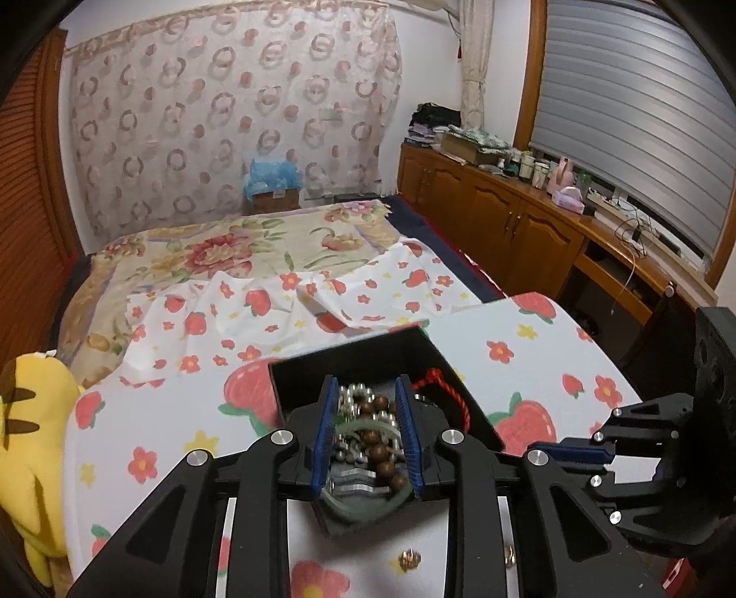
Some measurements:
Q1. Which object has the greater depth, the spot at pixel [260, 278] or the spot at pixel [531, 396]?
A1. the spot at pixel [260, 278]

Q2. Say the depth of the spot at pixel [578, 386].
A2. 10.5 inches

Q3. For this photo, is the spot at pixel [279, 342] or the spot at pixel [156, 153] closer to the camera?
A3. the spot at pixel [279, 342]

Q4. What distance is the spot at pixel [250, 168] from the camera at?
A4. 62.8 inches

Q5. How far does the camera sit from the spot at pixel [349, 433]?
A5. 7.6 inches

